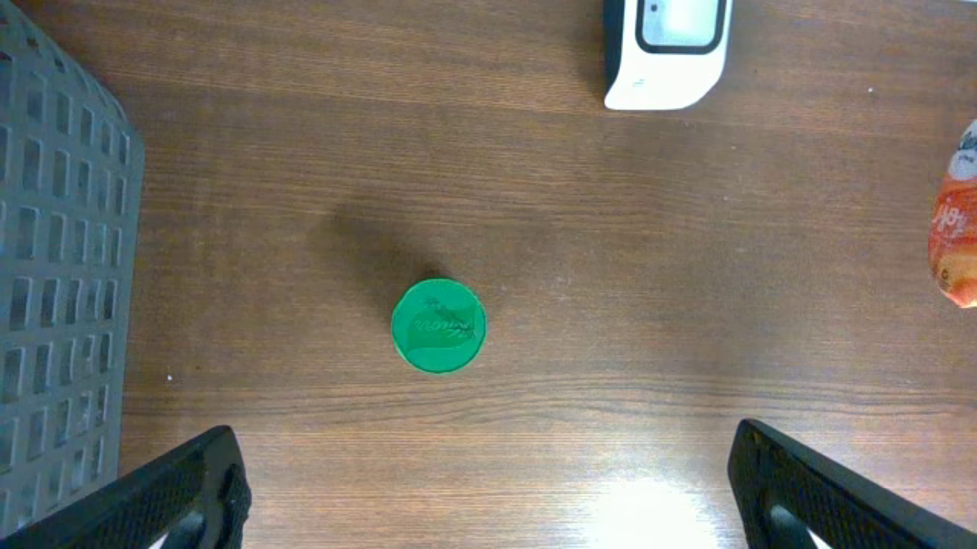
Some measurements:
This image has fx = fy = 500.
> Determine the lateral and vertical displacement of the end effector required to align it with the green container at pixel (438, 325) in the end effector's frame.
3.5 centimetres left, then 10.8 centimetres down
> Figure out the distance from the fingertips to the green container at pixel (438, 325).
24.7 centimetres
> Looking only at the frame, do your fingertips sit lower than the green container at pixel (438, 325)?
yes
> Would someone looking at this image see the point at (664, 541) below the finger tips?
yes
